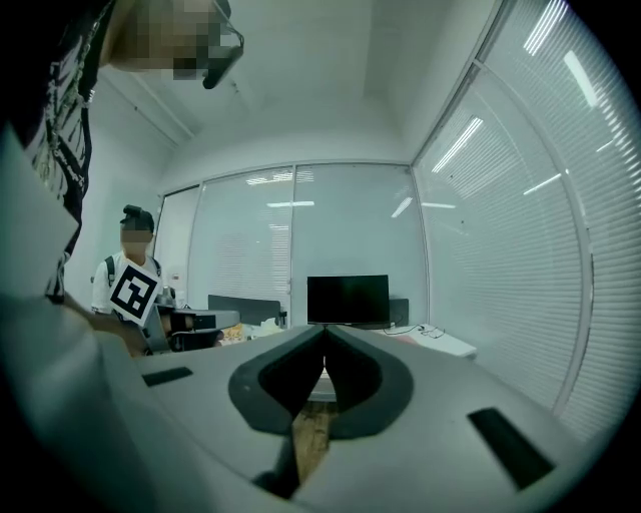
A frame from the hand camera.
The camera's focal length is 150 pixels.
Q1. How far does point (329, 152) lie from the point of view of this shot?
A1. Somewhere near 150.2 cm.

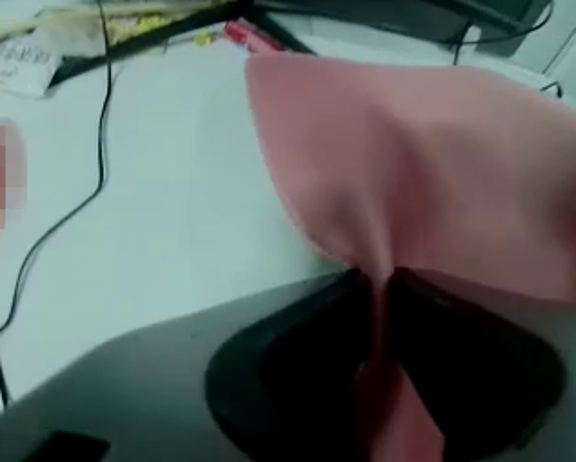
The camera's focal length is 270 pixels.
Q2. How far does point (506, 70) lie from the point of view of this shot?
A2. Somewhere near 36.4 cm.

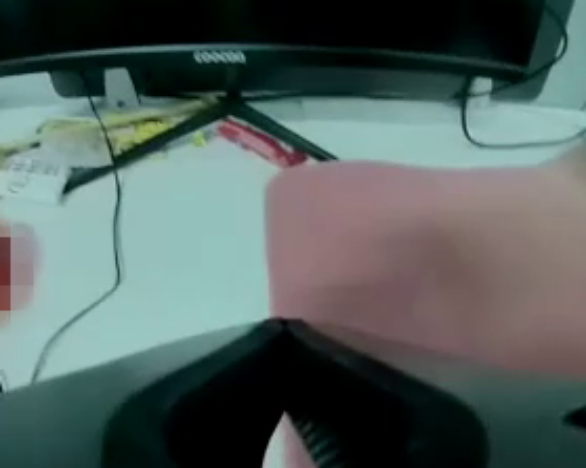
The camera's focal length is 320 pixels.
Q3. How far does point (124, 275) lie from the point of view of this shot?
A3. Somewhere near 22.1 cm.

